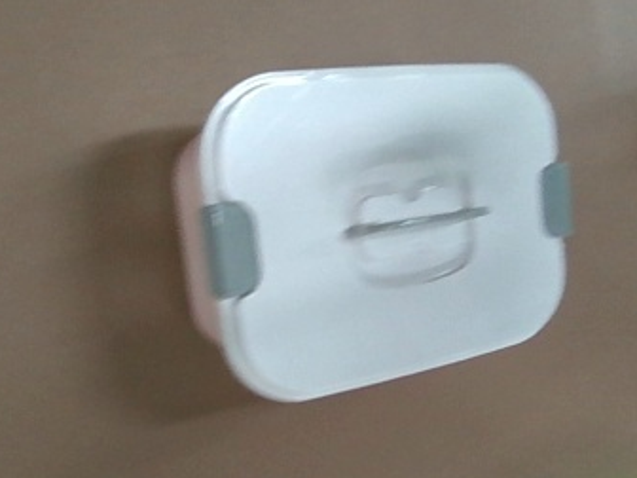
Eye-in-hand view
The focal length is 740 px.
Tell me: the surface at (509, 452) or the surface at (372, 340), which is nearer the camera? The surface at (372, 340)
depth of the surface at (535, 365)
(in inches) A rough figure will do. 34 inches
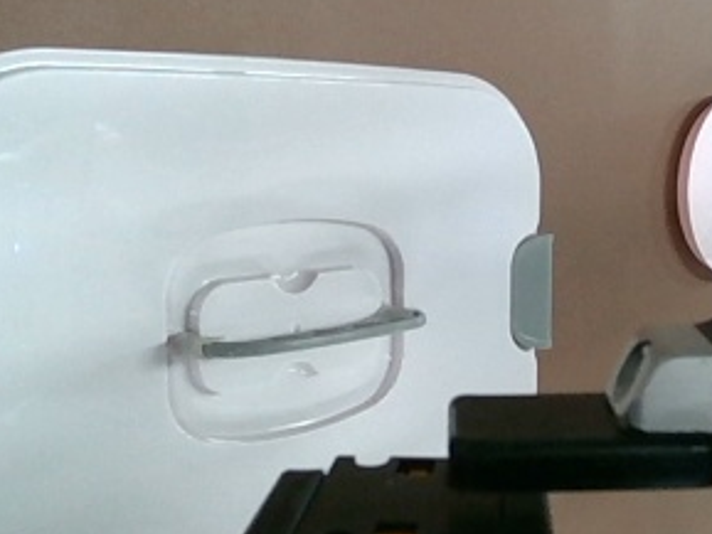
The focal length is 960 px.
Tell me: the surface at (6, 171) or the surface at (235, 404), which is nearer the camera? The surface at (6, 171)
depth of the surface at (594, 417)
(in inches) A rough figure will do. 6 inches
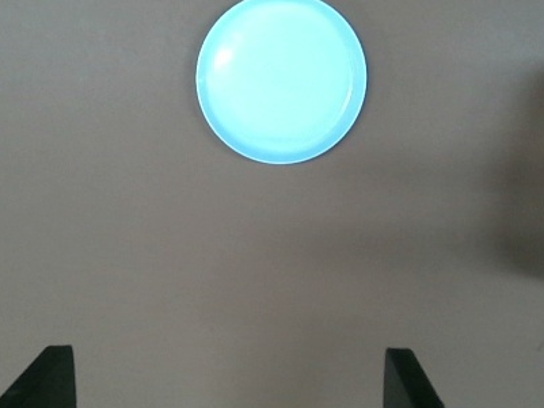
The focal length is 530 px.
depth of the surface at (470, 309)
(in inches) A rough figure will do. 25 inches
